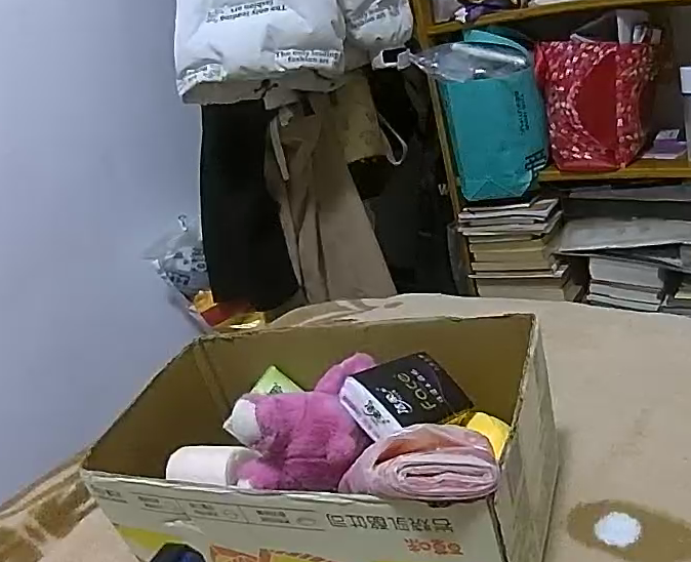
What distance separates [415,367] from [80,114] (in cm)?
123.8

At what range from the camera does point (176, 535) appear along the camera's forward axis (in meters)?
0.321

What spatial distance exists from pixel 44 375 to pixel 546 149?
1.148 metres

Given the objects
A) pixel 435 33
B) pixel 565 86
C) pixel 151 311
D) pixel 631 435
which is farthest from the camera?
pixel 151 311

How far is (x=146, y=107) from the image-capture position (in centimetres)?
141.6

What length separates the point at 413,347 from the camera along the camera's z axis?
378 mm

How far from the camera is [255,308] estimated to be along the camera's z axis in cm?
135.5

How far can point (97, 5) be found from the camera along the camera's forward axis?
1310 millimetres

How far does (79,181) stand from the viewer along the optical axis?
4.319 feet

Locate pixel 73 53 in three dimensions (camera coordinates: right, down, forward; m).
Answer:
(-0.635, -0.522, 1.285)

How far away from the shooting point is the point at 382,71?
1374 millimetres

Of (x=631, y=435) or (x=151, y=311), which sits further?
(x=151, y=311)

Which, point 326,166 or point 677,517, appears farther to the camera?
point 326,166

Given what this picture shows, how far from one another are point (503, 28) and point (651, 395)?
916 mm

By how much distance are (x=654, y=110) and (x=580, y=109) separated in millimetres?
179

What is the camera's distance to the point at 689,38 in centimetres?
108.7

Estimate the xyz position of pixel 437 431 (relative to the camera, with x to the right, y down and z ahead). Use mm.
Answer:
(35, 59, 241)

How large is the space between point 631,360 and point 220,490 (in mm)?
358

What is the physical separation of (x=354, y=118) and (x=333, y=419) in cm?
109.0

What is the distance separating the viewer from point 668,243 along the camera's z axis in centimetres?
108.9

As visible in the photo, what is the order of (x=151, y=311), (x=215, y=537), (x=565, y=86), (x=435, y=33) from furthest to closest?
(x=151, y=311)
(x=435, y=33)
(x=565, y=86)
(x=215, y=537)

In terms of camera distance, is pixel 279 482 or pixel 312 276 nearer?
pixel 279 482

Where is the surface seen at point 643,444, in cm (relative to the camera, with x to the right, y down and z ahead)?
(19.6, 10.7, 37.7)
